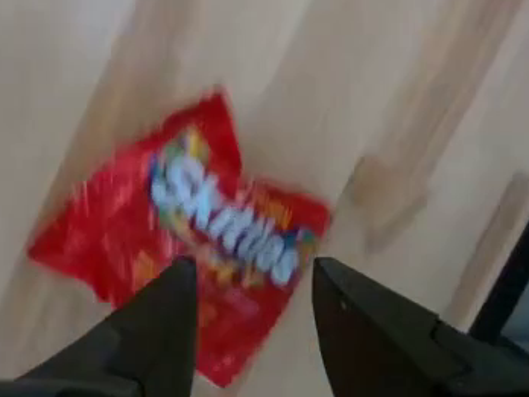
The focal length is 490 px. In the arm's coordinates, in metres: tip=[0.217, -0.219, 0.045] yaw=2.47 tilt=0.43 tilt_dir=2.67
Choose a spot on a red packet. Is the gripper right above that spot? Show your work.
Red packet: pixel (169, 204)
Where the gripper would land: (199, 230)
Error right in the picture: about -0.008 m
Error up in the picture: about 0.008 m
Picture right, in the arm's axes = (cos(yaw), sin(yaw)) = (cos(2.47), sin(2.47)) = (-0.783, 0.622)
Picture up, in the arm's axes = (-sin(yaw), cos(yaw)) = (-0.622, -0.783)
Move = error right * picture right + error up * picture up = -0.008 * (-0.783, 0.622) + 0.008 * (-0.622, -0.783) = (0.001, -0.011) m
Goal = tip + move = (0.217, -0.219) + (0.001, -0.011) = (0.218, -0.230) m
Distance to move = sqrt(0.001^2 + (-0.011)^2) = 0.011 m
Lined up (within 0.02 m)? 0.011 < 0.02, so yes
